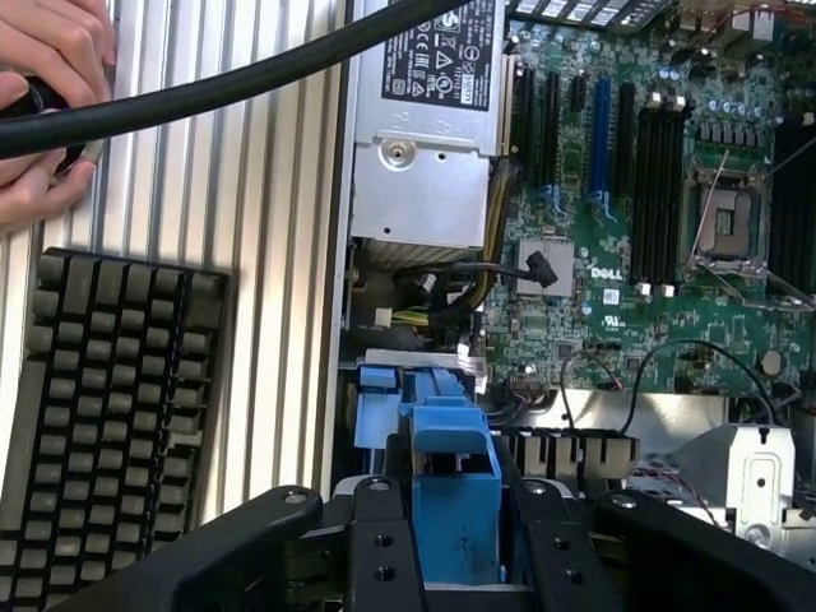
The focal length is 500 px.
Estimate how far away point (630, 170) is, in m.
0.393
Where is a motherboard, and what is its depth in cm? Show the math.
Location: (638, 274)
Edge pixels: (645, 355), (666, 36)
Size in the image = sqrt((666 - 645)**2 + (355 - 36)**2) = 320 px
Physical size ~ 25.8 cm
Distance from the camera = focal length * physical size / size in the image = 500 * 25.8 / 320 = 40.3 cm
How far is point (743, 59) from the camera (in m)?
0.410
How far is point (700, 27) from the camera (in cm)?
39.0
